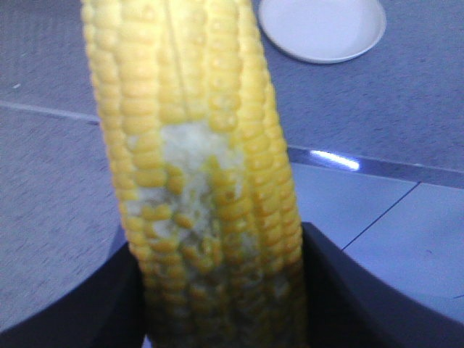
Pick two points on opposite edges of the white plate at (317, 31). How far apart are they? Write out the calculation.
Real span ≈ 18.5 cm
Endpoints: (264, 31), (383, 31)
Span in pixels = 383 - 264 = 119 px
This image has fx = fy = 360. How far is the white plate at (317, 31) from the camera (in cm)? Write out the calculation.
Distance from the camera = focal length * real span / span in pixels = 360 * 18.5 / 119 = 56.0 cm
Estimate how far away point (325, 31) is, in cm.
58.2
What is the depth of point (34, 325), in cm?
6.7
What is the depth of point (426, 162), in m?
0.470
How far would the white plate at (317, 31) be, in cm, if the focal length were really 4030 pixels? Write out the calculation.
Distance from the camera = focal length * real span / span in pixels = 4030 * 18.5 / 119 = 626.5 cm
